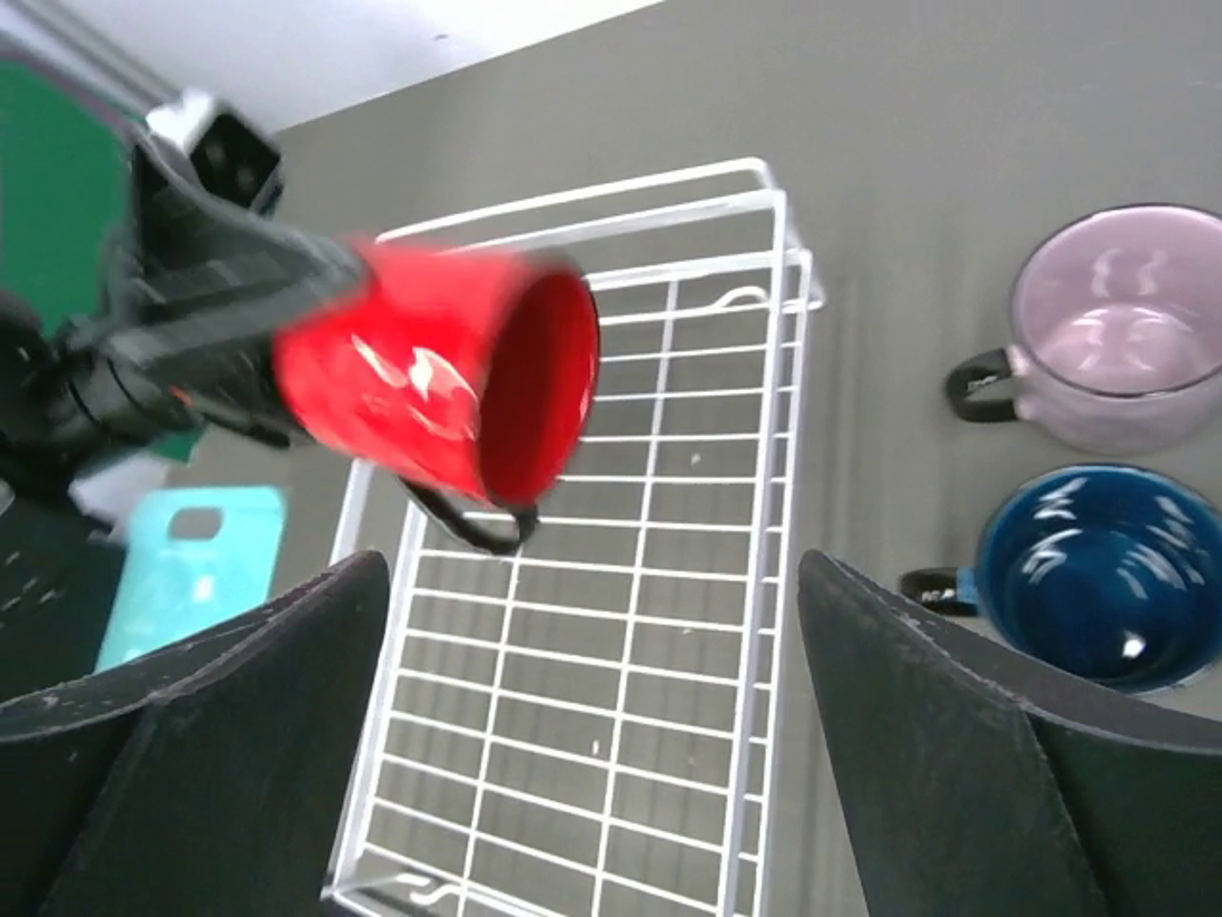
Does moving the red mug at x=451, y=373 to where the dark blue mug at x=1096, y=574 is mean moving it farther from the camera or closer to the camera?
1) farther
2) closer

1)

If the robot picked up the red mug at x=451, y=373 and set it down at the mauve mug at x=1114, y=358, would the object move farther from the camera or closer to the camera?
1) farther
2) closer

1)

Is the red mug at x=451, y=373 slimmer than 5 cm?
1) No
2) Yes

1)

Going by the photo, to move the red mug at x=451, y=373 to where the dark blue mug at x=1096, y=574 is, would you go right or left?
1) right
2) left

1)

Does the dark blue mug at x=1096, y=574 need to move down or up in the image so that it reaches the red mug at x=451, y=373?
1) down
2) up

2)

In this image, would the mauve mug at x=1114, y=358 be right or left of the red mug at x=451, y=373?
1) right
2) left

1)

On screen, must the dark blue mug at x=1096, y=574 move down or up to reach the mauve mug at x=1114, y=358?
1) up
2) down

1)

